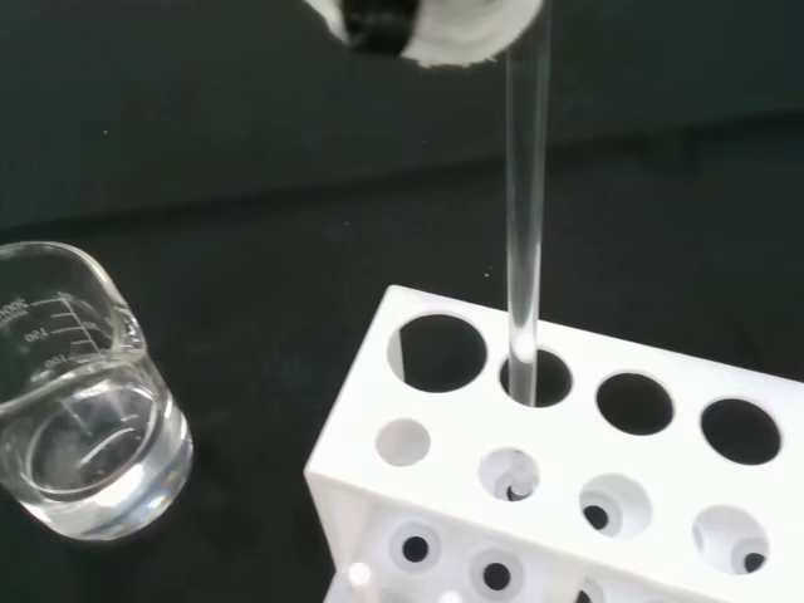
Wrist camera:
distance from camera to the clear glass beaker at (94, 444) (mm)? 307 mm
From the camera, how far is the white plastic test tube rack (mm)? 205 mm
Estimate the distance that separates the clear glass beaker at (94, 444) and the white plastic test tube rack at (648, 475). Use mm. 213 mm
